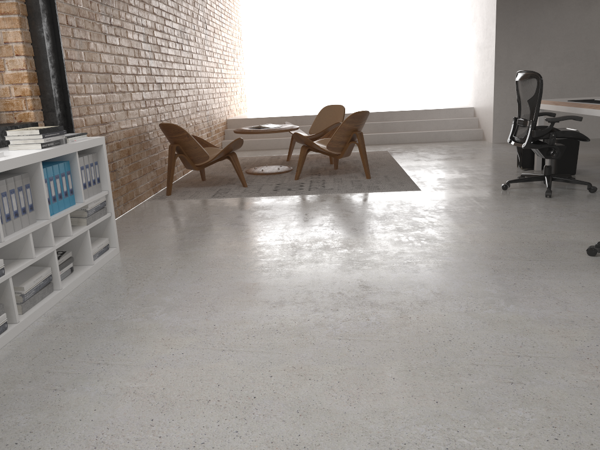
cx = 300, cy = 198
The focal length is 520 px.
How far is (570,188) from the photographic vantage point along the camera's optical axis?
477 centimetres

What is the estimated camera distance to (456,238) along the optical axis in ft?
11.5

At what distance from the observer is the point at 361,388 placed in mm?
1848

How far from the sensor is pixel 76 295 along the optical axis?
2.85m

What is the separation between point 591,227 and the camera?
3.57 m

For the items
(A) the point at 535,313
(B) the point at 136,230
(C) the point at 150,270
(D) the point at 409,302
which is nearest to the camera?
(A) the point at 535,313

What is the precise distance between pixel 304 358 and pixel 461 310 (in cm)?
82

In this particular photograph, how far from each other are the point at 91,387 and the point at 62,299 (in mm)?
1003

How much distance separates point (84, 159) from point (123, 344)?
4.58ft

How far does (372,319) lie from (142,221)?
2.64m

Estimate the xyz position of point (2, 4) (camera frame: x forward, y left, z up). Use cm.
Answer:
(318, 182, 119)

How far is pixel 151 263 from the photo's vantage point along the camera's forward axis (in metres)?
3.31

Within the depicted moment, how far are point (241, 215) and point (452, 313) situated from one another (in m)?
2.38

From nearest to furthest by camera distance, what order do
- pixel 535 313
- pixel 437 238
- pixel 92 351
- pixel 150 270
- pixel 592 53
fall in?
pixel 92 351 < pixel 535 313 < pixel 150 270 < pixel 437 238 < pixel 592 53

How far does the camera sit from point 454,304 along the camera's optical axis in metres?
2.48

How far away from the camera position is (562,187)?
15.9ft

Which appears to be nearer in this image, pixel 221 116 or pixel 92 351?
pixel 92 351

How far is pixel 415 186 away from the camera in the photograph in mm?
5250

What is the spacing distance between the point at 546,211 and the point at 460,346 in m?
2.37

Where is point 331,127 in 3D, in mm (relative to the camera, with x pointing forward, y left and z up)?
(6841, -421, 940)

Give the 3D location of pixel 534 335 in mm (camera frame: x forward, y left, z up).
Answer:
(2155, -974, -568)

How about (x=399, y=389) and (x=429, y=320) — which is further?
(x=429, y=320)

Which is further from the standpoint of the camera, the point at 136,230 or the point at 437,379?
the point at 136,230
